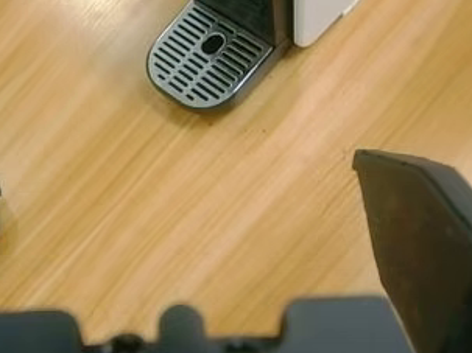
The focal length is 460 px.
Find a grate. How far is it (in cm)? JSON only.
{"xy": [201, 62], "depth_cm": 35.3}
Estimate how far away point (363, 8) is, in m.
0.361
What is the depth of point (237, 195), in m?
0.344
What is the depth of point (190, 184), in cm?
35.5
